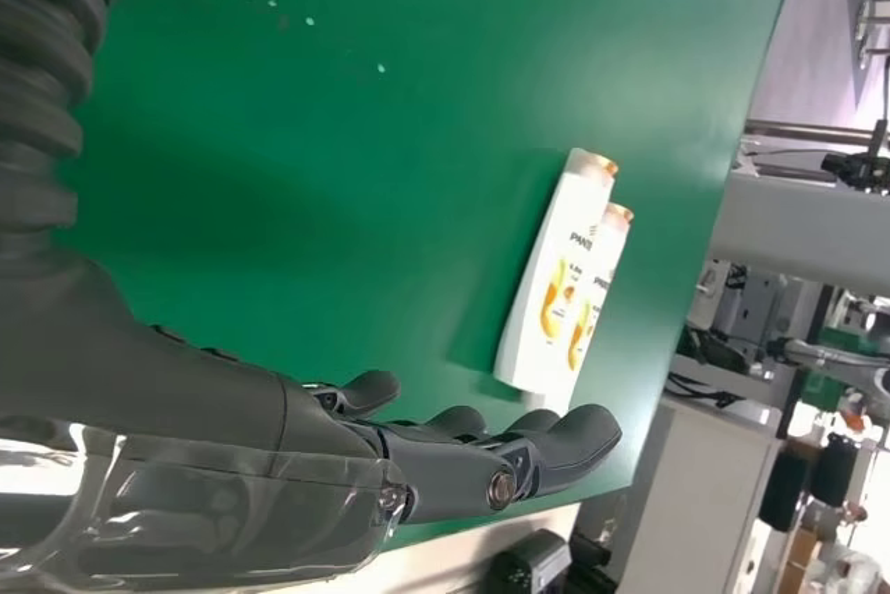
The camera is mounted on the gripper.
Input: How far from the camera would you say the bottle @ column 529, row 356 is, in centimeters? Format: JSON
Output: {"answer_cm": 46.1}
